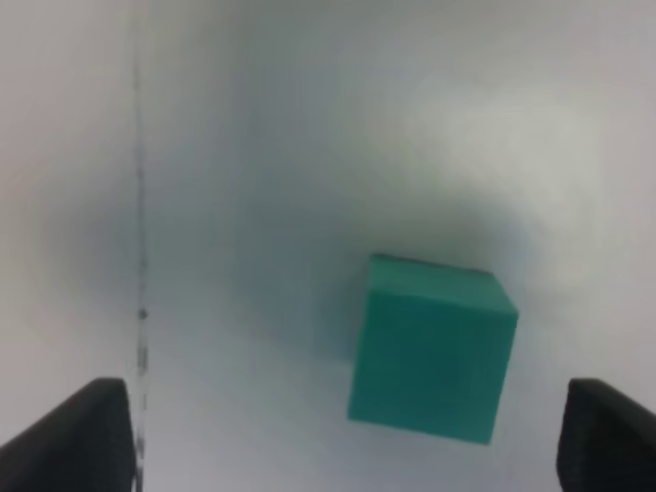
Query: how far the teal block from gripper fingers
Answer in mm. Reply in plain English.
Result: roughly 57 mm
